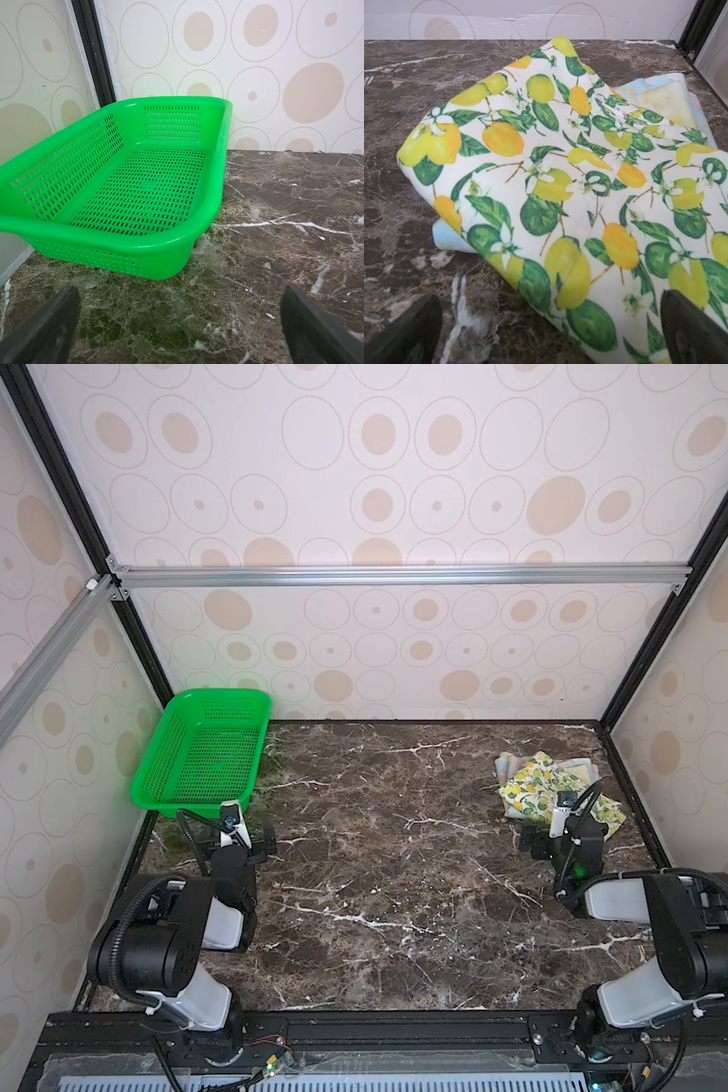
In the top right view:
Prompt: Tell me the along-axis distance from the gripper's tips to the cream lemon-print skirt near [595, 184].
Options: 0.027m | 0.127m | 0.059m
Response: 0.059m

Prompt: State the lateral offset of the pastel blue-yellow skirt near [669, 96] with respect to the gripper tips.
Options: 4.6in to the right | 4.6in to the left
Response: 4.6in to the right

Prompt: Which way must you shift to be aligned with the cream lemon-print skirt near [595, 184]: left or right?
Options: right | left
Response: right

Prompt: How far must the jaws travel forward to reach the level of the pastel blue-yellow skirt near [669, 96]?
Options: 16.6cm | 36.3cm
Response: 16.6cm

